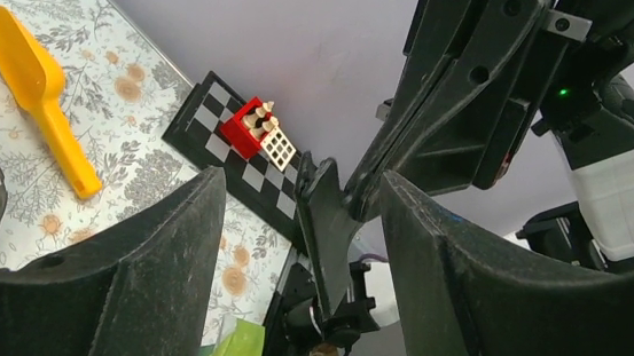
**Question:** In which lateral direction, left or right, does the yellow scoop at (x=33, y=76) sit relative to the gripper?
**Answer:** left

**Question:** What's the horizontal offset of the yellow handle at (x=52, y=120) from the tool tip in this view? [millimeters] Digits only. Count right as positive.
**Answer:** -274

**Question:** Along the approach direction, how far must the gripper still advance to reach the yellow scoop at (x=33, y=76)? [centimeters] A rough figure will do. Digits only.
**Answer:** 27

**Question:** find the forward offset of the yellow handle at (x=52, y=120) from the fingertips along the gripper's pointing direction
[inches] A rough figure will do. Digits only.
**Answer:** 9

